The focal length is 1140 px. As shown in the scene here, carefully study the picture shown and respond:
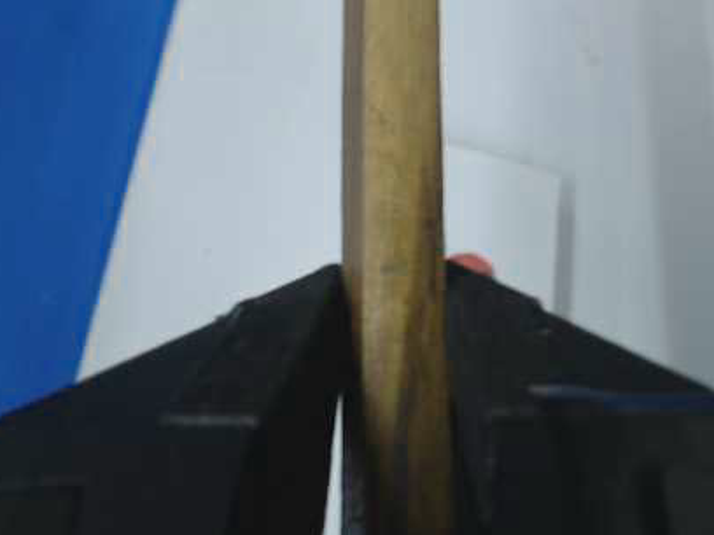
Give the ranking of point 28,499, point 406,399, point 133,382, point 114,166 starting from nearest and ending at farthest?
point 28,499
point 133,382
point 406,399
point 114,166

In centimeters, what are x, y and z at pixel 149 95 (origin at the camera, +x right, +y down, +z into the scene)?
(-7.1, -5.9, 39.1)

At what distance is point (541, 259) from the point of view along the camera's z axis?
1.248ft

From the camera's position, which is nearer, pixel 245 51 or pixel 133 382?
pixel 133 382

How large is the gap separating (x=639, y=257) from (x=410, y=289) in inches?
11.31

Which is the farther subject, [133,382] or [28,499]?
[133,382]

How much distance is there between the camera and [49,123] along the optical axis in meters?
0.378

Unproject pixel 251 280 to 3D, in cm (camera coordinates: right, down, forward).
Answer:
(-3.4, 0.4, 36.7)

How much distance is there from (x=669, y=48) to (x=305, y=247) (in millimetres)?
184

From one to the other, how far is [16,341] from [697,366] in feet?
0.737

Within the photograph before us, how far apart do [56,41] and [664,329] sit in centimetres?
23.3

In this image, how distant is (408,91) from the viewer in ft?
0.468

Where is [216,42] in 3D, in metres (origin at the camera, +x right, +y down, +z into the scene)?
(-0.050, -0.080, 0.406)

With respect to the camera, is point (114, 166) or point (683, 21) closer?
point (114, 166)

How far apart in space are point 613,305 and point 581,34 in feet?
0.392

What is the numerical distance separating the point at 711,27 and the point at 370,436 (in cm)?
38.5

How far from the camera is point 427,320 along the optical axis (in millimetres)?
135

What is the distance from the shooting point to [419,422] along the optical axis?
13.1 centimetres

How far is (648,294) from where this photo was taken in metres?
0.400

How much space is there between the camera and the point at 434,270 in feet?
0.449

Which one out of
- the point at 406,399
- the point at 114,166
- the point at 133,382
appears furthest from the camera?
the point at 114,166

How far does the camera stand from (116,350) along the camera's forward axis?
34.7 cm

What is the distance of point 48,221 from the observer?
36.2 cm
